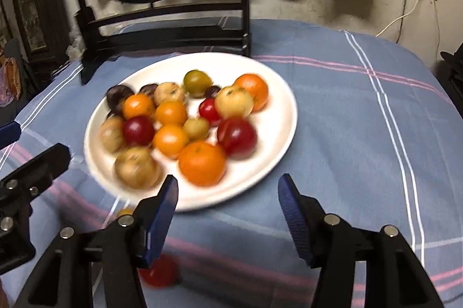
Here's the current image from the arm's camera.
> Can you see whether the orange fruit located at (202, 162) or the small red fruit located at (138, 130) is farther from the camera? Tell me briefly.
Farther: the small red fruit
> Along the viewing direction, how far away is the red tomato located at (208, 110)? Answer in a sentence.
I'd estimate 23.3 cm.
> how wide would u say the orange fruit located at (202, 162) is
Tell me briefly.
4.3 cm wide.
> distance camera the plate
Tell me briefly.
23.5 cm, roughly.
